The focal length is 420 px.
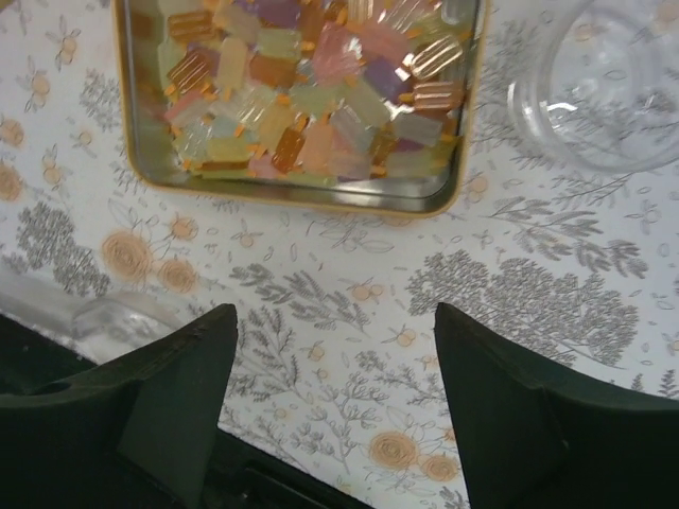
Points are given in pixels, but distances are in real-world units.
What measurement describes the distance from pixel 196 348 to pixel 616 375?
30.1 cm

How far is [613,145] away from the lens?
0.796 ft

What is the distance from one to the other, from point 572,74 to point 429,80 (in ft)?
0.271

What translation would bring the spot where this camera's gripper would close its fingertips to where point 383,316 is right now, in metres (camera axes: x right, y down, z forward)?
(0.033, 0.022, 0.151)

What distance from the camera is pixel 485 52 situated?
0.236 m

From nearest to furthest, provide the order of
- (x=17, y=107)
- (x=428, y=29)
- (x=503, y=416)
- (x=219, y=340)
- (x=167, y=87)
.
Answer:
(x=503, y=416)
(x=219, y=340)
(x=428, y=29)
(x=167, y=87)
(x=17, y=107)

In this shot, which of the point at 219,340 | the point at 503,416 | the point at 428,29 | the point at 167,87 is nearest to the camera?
the point at 503,416

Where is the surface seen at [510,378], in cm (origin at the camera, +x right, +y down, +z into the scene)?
(3.4, 2.4, 8.4)

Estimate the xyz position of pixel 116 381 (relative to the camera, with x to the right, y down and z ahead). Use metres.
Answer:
(-0.043, 0.023, 0.079)

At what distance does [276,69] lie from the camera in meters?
0.242

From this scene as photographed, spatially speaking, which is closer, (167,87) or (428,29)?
(428,29)

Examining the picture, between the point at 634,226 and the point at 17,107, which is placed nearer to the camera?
the point at 634,226

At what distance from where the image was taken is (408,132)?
0.784 ft

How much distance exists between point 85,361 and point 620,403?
39.7 centimetres

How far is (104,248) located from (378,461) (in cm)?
27.7

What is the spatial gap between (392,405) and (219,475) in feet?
0.589

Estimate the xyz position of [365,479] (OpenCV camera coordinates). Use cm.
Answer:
(2.2, 18.9, 35.4)

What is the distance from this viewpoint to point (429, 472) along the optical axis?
0.342m

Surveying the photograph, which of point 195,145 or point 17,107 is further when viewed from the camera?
point 17,107

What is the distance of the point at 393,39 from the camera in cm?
22.8

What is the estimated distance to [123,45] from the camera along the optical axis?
0.719ft

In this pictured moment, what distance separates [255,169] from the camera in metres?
0.262

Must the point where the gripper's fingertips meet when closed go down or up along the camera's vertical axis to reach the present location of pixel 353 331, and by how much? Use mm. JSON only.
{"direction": "down", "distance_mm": 34}

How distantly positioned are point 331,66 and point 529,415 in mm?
216

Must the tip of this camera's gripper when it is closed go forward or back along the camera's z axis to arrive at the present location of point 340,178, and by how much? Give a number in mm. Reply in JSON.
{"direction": "forward", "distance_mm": 105}

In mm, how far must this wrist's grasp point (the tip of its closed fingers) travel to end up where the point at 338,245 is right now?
141

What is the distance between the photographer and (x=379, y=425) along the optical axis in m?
0.333
